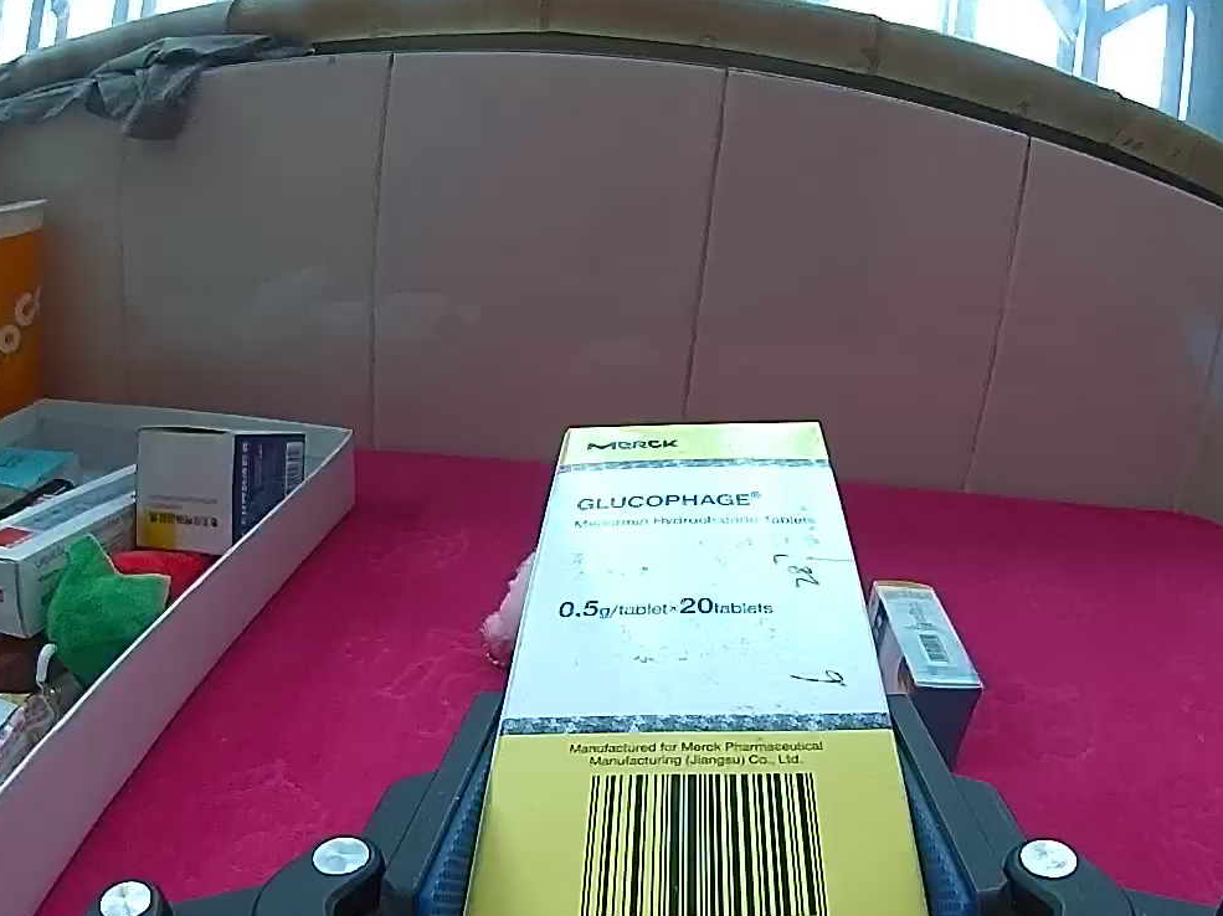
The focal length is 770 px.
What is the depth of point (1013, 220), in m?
0.423
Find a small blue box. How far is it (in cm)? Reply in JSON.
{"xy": [924, 651], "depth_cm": 24.8}
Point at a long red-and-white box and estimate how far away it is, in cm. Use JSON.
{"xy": [36, 557], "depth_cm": 18.8}
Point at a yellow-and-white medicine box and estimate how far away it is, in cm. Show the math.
Pixel: (700, 663)
Opposite edges: (504, 702), (886, 699)
Apparent span = sqrt((886 - 504)^2 + (702 - 699)^2) = 382 px
Real span: about 5.4 cm
Depth = focal length * real span / apparent span = 770 * 5.4 / 382 = 10.9 cm
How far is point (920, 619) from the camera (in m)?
0.265
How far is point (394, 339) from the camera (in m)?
0.429
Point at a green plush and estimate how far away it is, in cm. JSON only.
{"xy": [98, 607], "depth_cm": 18.7}
